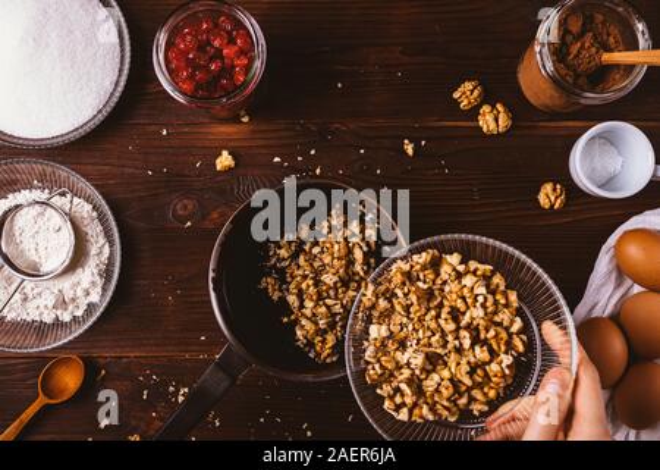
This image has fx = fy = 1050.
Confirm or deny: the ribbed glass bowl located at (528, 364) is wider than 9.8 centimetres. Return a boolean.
True
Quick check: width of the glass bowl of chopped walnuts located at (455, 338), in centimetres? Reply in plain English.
The glass bowl of chopped walnuts located at (455, 338) is roughly 18.1 centimetres across.
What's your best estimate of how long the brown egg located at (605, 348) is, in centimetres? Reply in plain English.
Measured end to end, the brown egg located at (605, 348) is approximately 5.3 centimetres.
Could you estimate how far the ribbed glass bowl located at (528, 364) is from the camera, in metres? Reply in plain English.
From the lens, the ribbed glass bowl located at (528, 364) is about 0.858 metres away.
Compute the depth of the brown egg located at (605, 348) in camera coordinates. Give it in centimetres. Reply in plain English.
In camera coordinates, the brown egg located at (605, 348) has a depth of 84.0 centimetres.
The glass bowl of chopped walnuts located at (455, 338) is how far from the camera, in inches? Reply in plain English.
The z-distance from the camera to the glass bowl of chopped walnuts located at (455, 338) is 32.6 inches.
